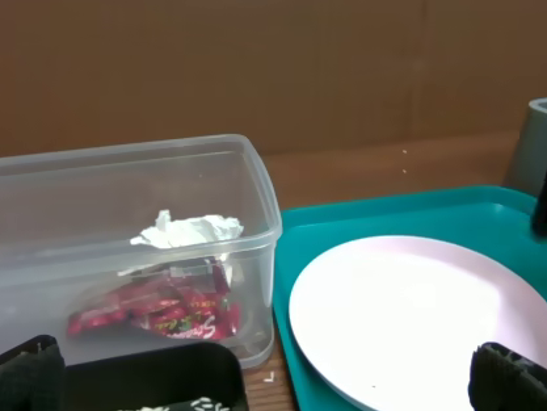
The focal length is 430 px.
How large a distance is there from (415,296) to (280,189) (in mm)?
239

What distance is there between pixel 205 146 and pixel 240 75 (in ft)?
0.694

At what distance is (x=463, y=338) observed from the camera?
306 millimetres

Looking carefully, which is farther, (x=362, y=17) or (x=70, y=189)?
(x=362, y=17)

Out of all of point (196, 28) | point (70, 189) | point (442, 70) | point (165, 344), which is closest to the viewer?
point (165, 344)

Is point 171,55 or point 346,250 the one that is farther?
point 171,55

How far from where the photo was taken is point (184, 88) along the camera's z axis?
568mm

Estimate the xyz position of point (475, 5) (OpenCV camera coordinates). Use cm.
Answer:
(27.4, -27.1, 57.8)

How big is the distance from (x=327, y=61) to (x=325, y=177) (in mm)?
160

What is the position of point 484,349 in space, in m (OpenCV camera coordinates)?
(0.045, 0.031, 0.091)

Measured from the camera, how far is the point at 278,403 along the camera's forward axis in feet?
0.895

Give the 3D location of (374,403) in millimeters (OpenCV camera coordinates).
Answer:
(60, 118, 252)

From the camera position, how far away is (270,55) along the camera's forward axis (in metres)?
0.563

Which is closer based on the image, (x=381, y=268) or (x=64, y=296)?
(x=64, y=296)

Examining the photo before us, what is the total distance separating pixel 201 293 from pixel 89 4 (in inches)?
16.40

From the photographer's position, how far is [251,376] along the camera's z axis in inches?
11.45

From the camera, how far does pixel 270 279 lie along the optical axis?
273 millimetres

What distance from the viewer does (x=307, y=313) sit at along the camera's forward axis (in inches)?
12.39

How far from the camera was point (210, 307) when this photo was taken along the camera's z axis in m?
0.278

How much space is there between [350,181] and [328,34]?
0.646 feet

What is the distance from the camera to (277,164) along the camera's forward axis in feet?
1.961

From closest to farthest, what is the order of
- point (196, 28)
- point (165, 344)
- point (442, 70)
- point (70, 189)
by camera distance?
1. point (165, 344)
2. point (70, 189)
3. point (196, 28)
4. point (442, 70)

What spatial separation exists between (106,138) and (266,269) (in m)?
0.414
